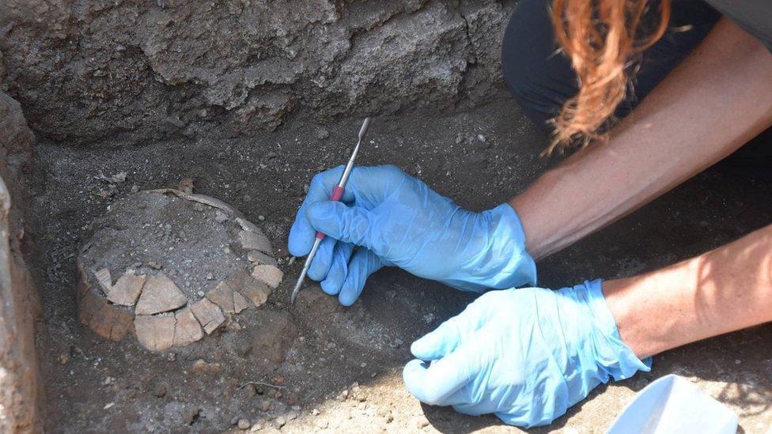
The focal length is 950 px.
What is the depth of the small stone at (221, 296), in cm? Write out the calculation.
Edge pixels: (208, 293), (234, 312)
Physical size ~ 2.3 cm
Apparent size = sqrt((234 - 208)**2 + (312 - 293)**2) = 32 px
Distance = focal length * physical size / apparent size = 950 * 2.3 / 32 = 68.3 cm
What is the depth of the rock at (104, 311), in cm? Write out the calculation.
Edge pixels: (77, 292), (131, 329)
Physical size ~ 4.5 cm
Apparent size = sqrt((131 - 77)**2 + (329 - 292)**2) = 65 px
Distance = focal length * physical size / apparent size = 950 * 4.5 / 65 = 65.8 cm
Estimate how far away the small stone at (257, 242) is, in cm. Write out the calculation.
Edge pixels: (239, 238), (271, 245)
Physical size ~ 2.5 cm
Apparent size = sqrt((271 - 239)**2 + (245 - 238)**2) = 33 px
Distance = focal length * physical size / apparent size = 950 * 2.5 / 33 = 72.0 cm
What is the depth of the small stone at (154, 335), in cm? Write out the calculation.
Edge pixels: (133, 322), (176, 322)
Physical size ~ 2.9 cm
Apparent size = 176 - 133 = 43 px
Distance = focal length * physical size / apparent size = 950 * 2.9 / 43 = 64.1 cm
